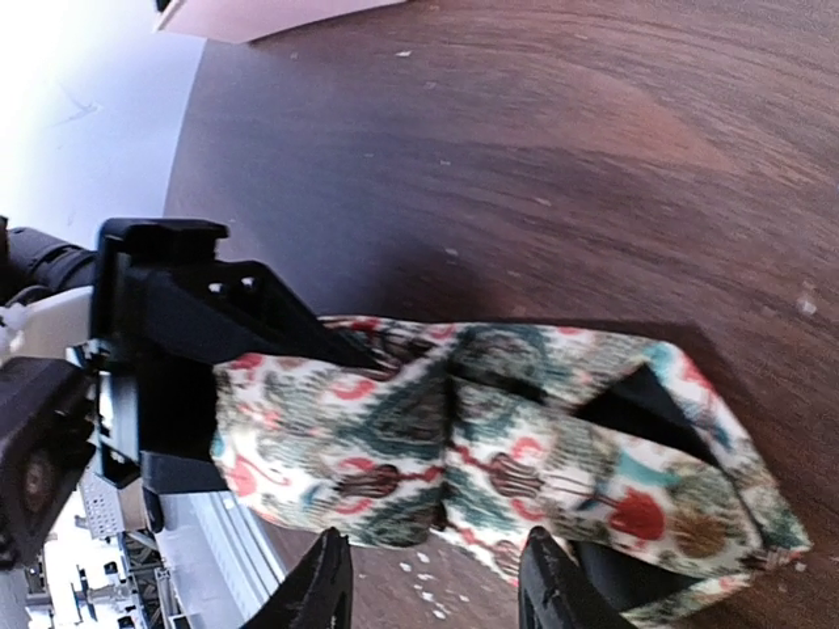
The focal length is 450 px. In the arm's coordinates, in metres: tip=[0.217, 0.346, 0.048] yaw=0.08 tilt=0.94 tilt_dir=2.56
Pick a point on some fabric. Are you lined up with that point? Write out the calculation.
Fabric: pixel (469, 439)
Where the gripper would land if it went straight down: (499, 522)
Gap right in the picture ≈ -0.007 m
Gap up in the picture ≈ 0.023 m
Picture right, in the arm's axes = (cos(yaw), sin(yaw)) = (cos(0.08), sin(0.08)) = (0.997, 0.080)
Picture up, in the arm's axes = (-sin(yaw), cos(yaw)) = (-0.080, 0.997)
Move = gap right × picture right + gap up × picture up = -0.007 × (0.997, 0.080) + 0.023 × (-0.080, 0.997) = (-0.009, 0.022) m
Target = tip + move = (0.217, 0.346) + (-0.009, 0.022) = (0.208, 0.368) m
Distance to move = √((-0.009)² + 0.022²) = 0.024 m
Lined up (within 0.02 m)? 0.024 ≥ 0.02, so no
